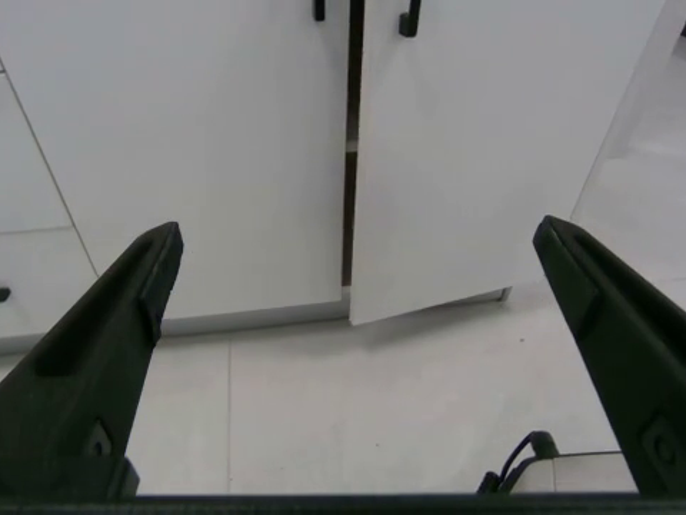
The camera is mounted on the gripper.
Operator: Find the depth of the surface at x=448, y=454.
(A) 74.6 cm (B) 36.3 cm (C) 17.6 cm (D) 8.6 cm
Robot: A
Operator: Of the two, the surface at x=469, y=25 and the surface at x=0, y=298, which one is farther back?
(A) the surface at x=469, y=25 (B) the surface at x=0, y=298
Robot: B
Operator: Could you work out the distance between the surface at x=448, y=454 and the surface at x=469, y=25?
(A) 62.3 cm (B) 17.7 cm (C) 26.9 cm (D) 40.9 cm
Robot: A
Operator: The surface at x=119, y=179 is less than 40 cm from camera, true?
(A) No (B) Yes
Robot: A
